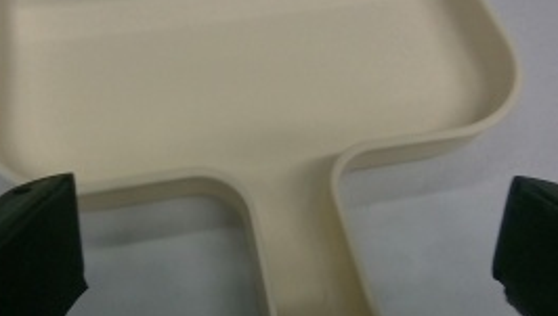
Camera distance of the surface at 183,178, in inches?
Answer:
roughly 5.1 in
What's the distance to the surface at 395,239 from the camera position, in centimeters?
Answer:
roughly 14.1 cm
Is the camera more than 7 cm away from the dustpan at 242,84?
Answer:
yes
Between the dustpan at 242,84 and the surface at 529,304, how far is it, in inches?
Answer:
roughly 4.3 in
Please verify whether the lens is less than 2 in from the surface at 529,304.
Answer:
no
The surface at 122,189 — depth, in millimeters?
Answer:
roughly 128 mm
